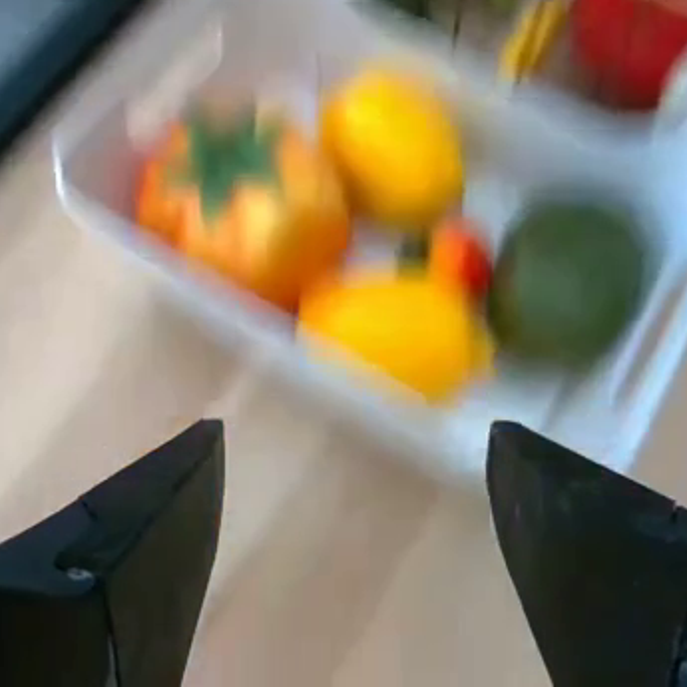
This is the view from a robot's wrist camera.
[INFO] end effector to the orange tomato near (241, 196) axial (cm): 11.9
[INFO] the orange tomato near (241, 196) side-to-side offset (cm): 3.1 left
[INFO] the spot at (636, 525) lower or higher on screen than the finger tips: lower
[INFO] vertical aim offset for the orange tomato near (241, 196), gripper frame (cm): 2.6 up
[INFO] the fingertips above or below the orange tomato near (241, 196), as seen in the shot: below
